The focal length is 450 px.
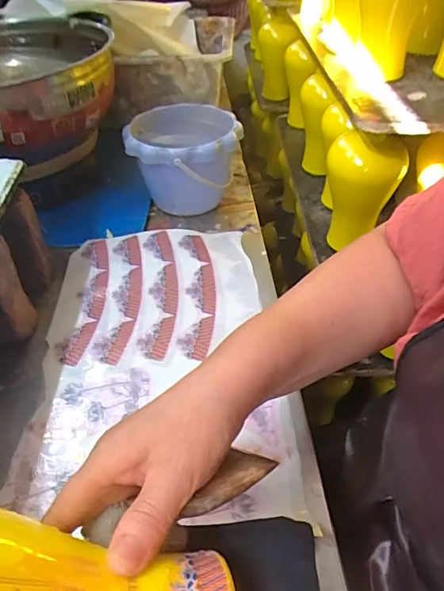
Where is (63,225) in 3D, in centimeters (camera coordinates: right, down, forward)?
(-22.8, -10.1, 64.2)

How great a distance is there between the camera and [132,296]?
53.1 cm

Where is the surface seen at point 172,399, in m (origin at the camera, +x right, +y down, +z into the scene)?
(-0.029, 0.060, 0.259)

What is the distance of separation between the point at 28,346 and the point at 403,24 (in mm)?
607

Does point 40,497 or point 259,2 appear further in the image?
point 259,2

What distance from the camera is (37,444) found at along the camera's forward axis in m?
0.392

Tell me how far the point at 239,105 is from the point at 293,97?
1390 millimetres

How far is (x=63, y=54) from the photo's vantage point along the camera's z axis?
78.8 cm

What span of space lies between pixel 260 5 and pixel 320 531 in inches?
88.90

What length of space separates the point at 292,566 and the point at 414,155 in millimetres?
546

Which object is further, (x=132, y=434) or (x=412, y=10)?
(x=412, y=10)

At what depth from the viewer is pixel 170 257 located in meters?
0.578

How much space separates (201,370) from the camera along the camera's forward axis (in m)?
0.274

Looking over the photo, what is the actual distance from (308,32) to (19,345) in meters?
0.988

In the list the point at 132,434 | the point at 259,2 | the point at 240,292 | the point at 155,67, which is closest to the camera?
the point at 132,434

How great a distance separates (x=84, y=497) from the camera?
0.243m

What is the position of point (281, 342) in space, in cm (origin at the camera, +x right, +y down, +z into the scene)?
(3.9, 3.1, 29.3)

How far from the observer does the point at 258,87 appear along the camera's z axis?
1858 millimetres

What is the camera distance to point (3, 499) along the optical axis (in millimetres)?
359

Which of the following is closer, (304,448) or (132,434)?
(132,434)

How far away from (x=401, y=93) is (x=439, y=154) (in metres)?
0.094

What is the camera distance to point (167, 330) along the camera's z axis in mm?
492

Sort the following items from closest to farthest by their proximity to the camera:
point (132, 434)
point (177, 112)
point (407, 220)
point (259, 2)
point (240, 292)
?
point (132, 434) → point (407, 220) → point (240, 292) → point (177, 112) → point (259, 2)
